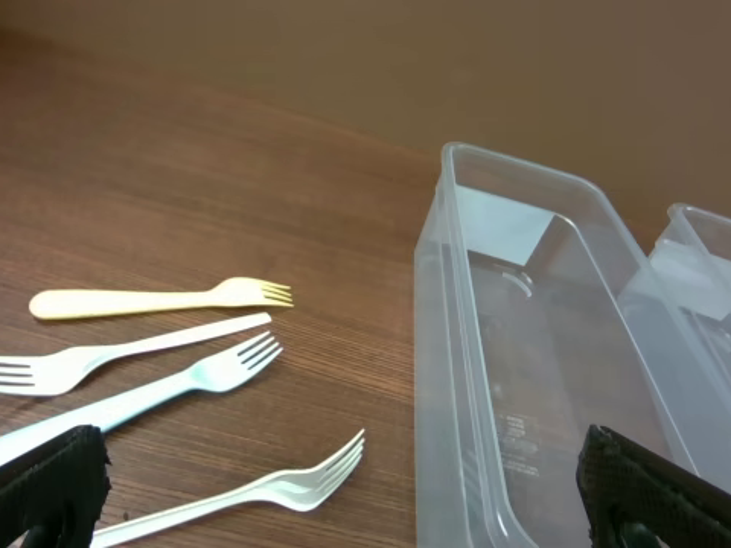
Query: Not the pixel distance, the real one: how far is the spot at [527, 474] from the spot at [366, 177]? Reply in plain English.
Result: Measured in 3D, the distance from the spot at [527, 474] to the spot at [366, 177] is 13.2in.
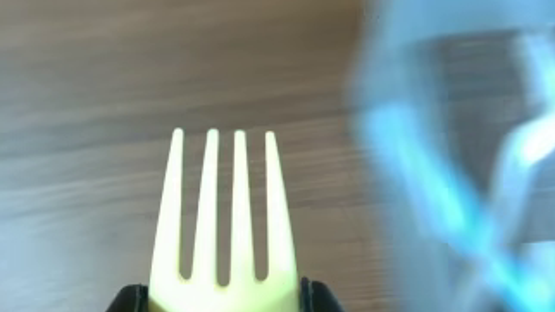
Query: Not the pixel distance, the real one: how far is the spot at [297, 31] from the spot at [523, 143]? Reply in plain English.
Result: Measured in 3D, the distance from the spot at [297, 31] to the spot at [523, 143] is 4.6in.
